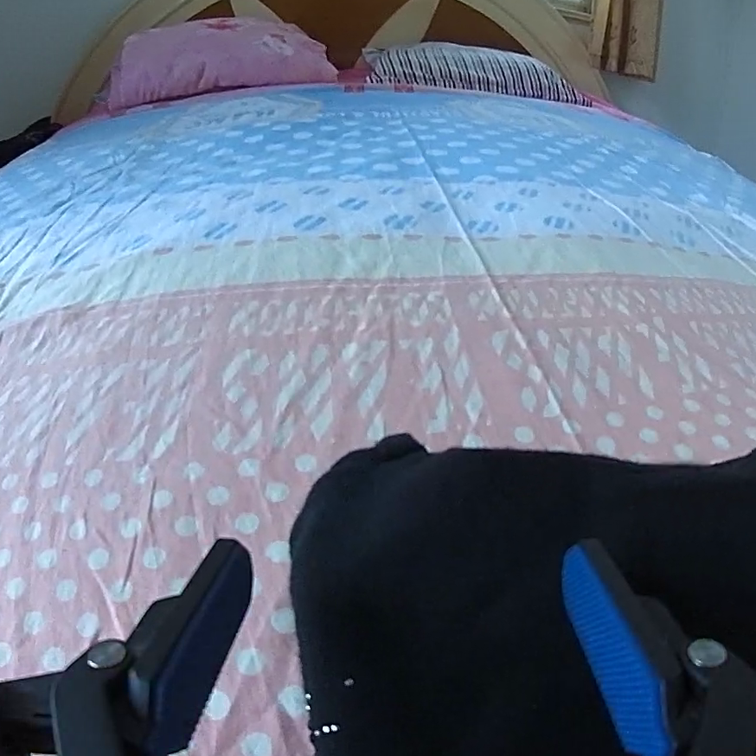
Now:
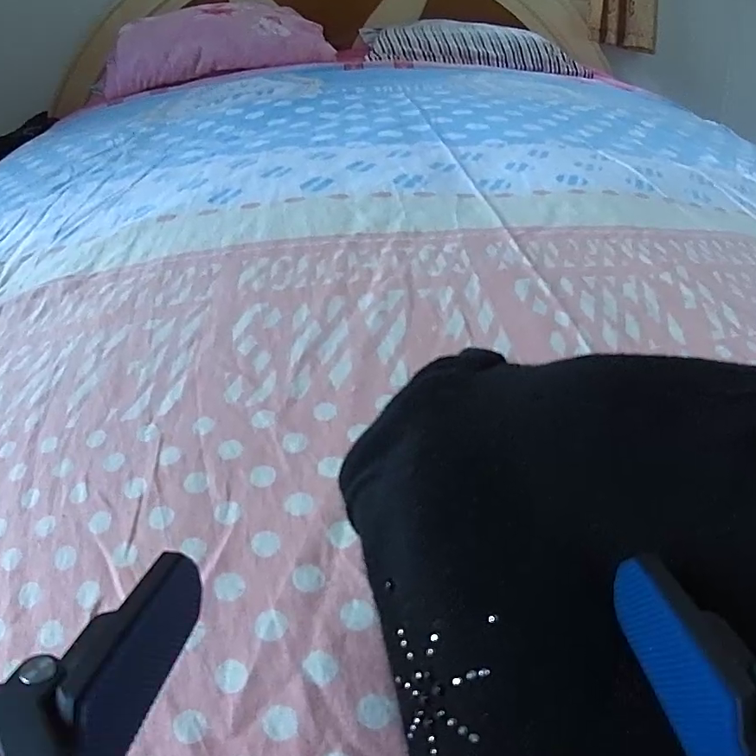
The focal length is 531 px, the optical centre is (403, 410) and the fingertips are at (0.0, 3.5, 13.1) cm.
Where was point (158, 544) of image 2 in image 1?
[151, 582]
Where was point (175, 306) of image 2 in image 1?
[169, 347]
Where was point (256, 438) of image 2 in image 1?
[242, 485]
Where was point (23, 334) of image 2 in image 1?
[23, 364]
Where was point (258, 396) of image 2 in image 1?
[244, 444]
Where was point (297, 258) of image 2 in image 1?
[286, 302]
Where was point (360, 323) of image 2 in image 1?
[342, 374]
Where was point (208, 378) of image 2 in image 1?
[198, 423]
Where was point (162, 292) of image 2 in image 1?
[157, 331]
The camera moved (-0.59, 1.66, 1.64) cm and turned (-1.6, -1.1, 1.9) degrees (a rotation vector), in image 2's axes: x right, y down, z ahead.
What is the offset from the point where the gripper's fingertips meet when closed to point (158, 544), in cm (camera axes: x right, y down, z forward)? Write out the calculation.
Same point in image 1: (151, 582)
Lens distortion: too large to triangulate
Estimated depth: about 15.8 cm
Right of the camera: about -8.1 cm
Down from the camera: about 4.4 cm
From the fingertips = (right, down, depth) - fingertips = (-8.1, 4.4, 15.8) - (0.0, 3.5, 13.1) = (-8.1, 0.9, 2.7) cm
If I closed now, would that point be between the fingertips? no
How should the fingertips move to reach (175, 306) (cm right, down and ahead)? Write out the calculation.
Same point in image 1: (169, 347)
Lens distortion: too large to triangulate
Estimated depth: about 26.4 cm
Right of the camera: about -12.3 cm
Down from the camera: about -5.6 cm
From the fingertips = (right, down, depth) - fingertips = (-12.3, -5.6, 26.4) - (0.0, 3.5, 13.1) = (-12.3, -9.1, 13.3) cm
If I closed now, would that point be between the fingertips? no
